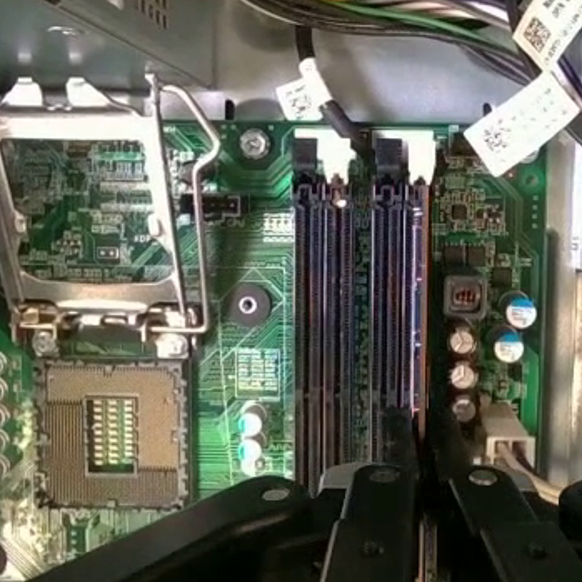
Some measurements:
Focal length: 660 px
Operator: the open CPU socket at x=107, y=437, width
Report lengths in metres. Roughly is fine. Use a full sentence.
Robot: To grasp the open CPU socket at x=107, y=437, the gripper must open about 0.04 m.
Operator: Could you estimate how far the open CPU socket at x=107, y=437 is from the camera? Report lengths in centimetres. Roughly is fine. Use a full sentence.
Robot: The estimated depth of the open CPU socket at x=107, y=437 from the camera is 18 cm.
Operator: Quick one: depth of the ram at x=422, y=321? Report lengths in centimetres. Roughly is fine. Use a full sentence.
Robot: From the viewpoint of this photo, the ram at x=422, y=321 is 17 cm away.
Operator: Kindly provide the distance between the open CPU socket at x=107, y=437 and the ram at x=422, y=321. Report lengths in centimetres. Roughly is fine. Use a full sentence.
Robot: As the crow flies, the open CPU socket at x=107, y=437 to the ram at x=422, y=321 is 9 cm.
